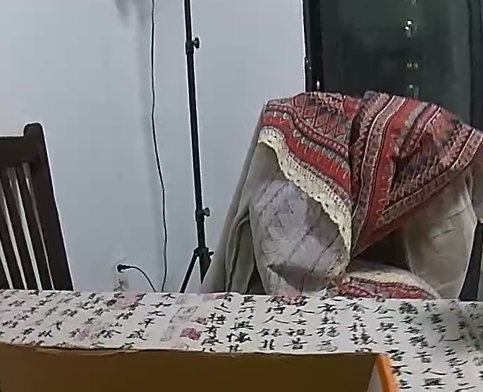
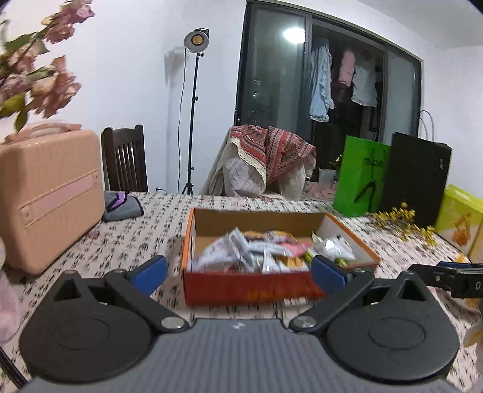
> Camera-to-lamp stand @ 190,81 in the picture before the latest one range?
It's about 67.2 in away.
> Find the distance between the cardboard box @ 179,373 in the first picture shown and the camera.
Roughly 14.6 in from the viewpoint.
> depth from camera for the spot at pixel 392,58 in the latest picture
Looks like 72.4 in.
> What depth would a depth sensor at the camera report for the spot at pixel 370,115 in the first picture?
Depth: 43.5 in.
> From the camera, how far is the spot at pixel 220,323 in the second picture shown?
Around 2.4 in.
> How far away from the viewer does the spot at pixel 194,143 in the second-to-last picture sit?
Looks like 68.9 in.
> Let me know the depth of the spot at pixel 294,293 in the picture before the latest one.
I'd say 41.3 in.
